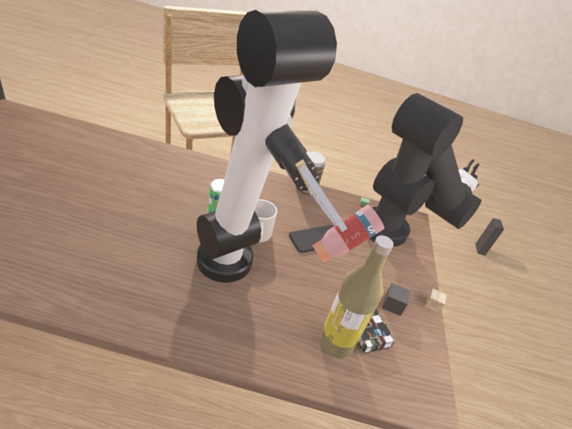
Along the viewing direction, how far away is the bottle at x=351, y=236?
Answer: 0.57 m
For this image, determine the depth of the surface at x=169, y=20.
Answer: 1.77 m
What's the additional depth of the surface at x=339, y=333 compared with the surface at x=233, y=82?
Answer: 0.13 m
